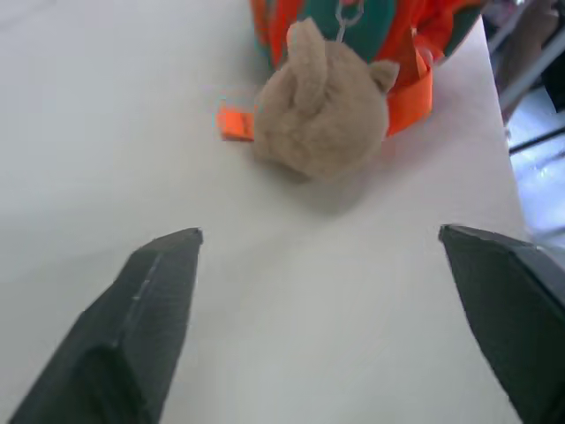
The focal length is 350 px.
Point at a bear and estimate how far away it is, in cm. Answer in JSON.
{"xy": [320, 109], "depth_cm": 18.2}
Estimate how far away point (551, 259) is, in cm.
7.0
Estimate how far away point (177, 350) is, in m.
0.076
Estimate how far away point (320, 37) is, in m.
0.173
